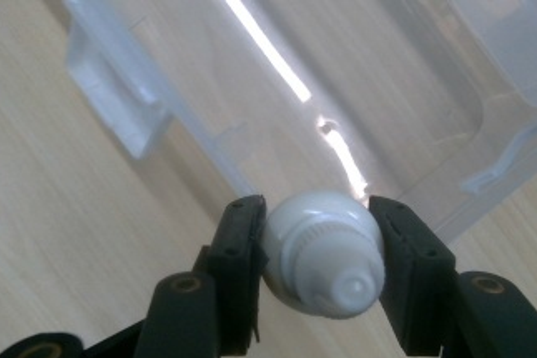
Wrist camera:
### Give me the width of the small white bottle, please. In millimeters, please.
26

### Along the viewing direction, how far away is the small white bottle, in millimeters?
77

